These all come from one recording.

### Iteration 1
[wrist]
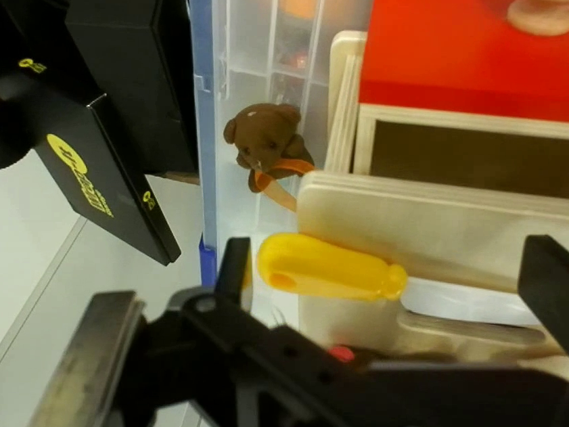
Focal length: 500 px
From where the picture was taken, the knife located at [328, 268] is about 17.5 cm away.

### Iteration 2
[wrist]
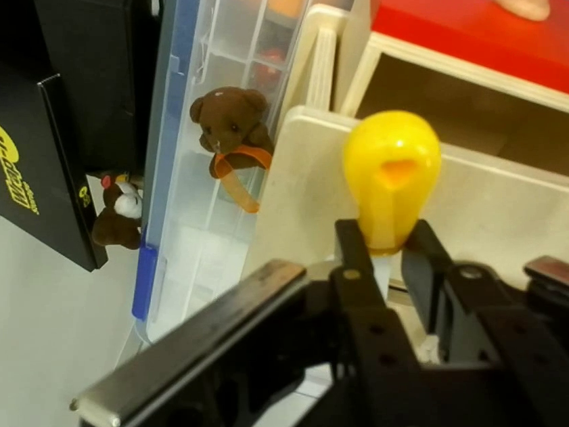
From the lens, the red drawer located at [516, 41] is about 15.6 cm away.
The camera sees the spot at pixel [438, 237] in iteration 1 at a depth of 16.8 cm.
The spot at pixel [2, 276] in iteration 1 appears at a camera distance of 104.8 cm.
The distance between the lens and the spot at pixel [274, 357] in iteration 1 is 8.9 cm.
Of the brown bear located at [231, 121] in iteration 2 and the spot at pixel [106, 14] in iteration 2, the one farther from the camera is the spot at pixel [106, 14] in iteration 2.
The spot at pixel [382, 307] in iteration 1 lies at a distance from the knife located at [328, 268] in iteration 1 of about 4.3 cm.
